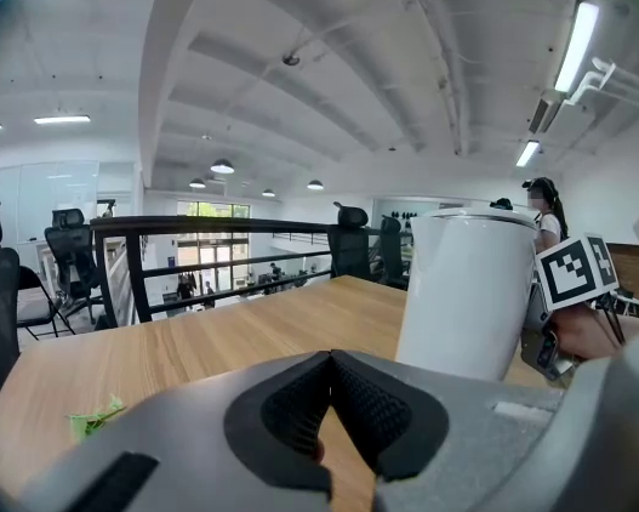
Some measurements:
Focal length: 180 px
Say the depth of pixel (374,187). Answer in meters.

5.5 metres

Of pixel (360,153) and pixel (416,158), which sits deeper in the scene?

pixel (360,153)

I need to know which of pixel (391,132) and pixel (215,165) is farther from the camera.

pixel (391,132)

How far is pixel (298,135) from me, looking through this camera in meters?

4.7 metres

Not the pixel distance, the real one: how far is pixel (374,187) from pixel (215,165) in meters?

4.5 metres

Quick one: depth of pixel (455,153) in meters?

3.8 metres

Roughly how far is pixel (455,153) from pixel (360,153) in the actual scene in meters?

2.9 metres

